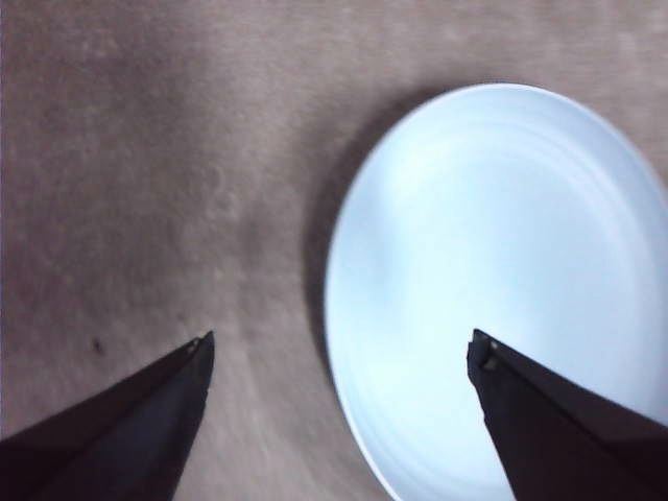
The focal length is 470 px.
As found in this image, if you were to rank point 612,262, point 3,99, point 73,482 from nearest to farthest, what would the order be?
point 73,482 < point 3,99 < point 612,262

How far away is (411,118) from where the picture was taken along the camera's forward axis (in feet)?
0.699

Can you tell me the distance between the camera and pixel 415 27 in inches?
9.19

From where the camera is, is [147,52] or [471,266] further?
[471,266]

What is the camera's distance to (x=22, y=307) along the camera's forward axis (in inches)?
6.48

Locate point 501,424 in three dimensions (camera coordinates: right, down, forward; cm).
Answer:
(3.7, 4.1, 11.1)

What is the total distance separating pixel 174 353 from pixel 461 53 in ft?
0.667

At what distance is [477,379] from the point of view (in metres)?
0.125

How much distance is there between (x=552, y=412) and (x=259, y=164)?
5.86 inches

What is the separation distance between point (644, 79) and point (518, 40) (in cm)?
9.8

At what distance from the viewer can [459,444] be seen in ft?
0.702

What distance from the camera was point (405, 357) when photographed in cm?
20.9

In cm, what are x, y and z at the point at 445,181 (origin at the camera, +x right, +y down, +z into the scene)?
(4.9, -3.3, 22.4)

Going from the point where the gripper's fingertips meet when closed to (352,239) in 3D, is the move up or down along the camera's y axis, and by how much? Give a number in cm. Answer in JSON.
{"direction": "up", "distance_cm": 3.2}

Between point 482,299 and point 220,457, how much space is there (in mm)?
134

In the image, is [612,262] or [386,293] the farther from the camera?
[612,262]

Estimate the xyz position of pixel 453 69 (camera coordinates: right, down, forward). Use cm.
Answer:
(5.6, -9.1, 23.7)

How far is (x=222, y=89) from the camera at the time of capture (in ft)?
0.652

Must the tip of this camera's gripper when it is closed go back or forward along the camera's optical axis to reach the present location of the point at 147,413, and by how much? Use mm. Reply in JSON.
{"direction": "back", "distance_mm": 40}

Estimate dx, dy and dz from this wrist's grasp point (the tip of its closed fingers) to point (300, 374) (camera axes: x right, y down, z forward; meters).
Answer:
(-0.017, 0.024, 0.063)

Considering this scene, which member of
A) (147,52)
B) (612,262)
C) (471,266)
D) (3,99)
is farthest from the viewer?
(612,262)

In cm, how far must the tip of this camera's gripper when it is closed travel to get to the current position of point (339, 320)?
6.0

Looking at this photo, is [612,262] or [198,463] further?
[612,262]

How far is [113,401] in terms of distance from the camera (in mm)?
92

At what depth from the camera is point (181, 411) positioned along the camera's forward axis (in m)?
0.107

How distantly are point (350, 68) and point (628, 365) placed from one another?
7.94 inches

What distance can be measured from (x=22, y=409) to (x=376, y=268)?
140 millimetres
